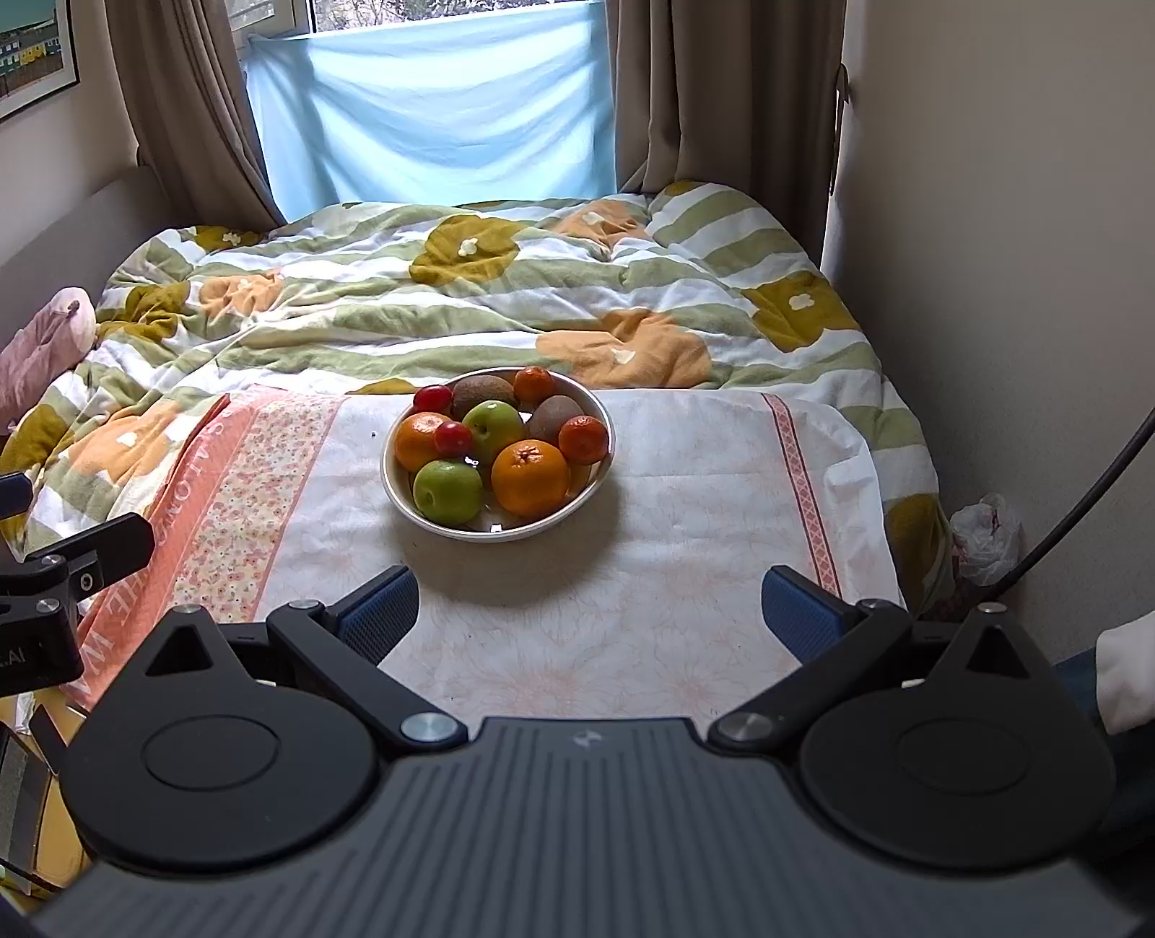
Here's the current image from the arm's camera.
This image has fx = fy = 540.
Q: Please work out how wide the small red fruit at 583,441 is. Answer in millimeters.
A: 40 millimeters
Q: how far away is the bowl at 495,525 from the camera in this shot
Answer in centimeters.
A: 42.7 centimeters
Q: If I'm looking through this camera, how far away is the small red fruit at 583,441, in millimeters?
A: 425 millimeters
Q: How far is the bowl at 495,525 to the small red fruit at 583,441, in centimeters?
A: 9.8 centimeters
